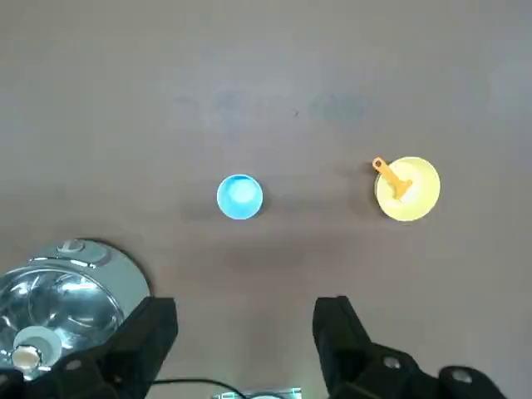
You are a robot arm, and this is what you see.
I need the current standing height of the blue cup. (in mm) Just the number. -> 69
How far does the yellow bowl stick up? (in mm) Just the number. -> 41
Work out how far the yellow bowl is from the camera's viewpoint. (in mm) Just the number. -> 612
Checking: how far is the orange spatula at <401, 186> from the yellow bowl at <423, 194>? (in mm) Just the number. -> 51
